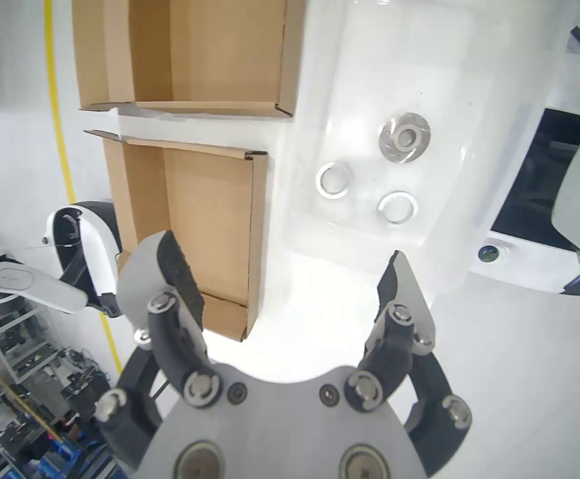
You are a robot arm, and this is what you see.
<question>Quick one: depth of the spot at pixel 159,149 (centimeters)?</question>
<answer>Roughly 36.9 centimeters.</answer>
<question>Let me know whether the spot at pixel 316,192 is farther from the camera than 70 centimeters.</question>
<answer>Nope.</answer>
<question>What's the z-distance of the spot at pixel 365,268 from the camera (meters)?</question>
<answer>Roughly 0.333 meters.</answer>
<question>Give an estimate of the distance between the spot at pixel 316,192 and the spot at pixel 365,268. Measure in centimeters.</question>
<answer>Roughly 13.9 centimeters.</answer>
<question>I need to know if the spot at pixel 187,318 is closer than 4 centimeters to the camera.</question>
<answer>Nope.</answer>
